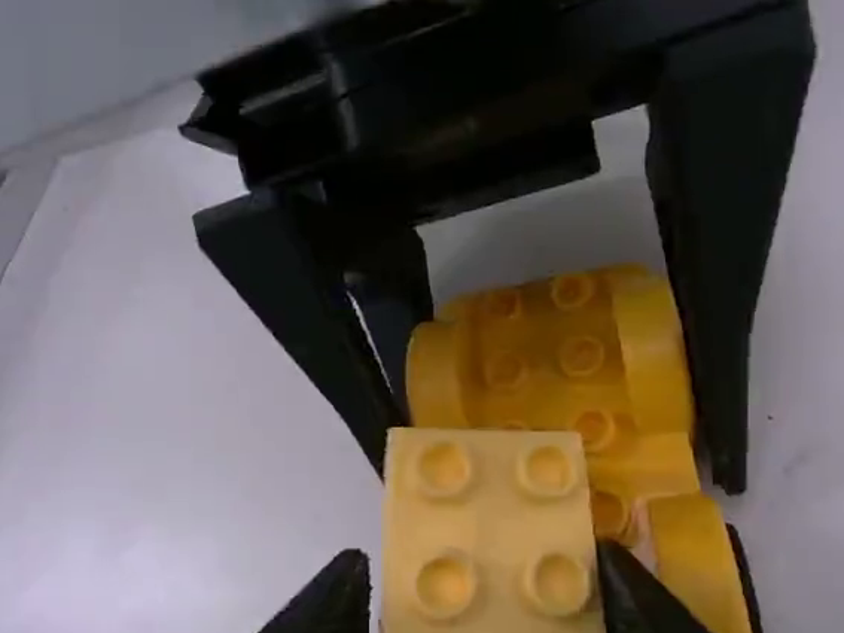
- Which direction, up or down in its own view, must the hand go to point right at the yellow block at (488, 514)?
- up
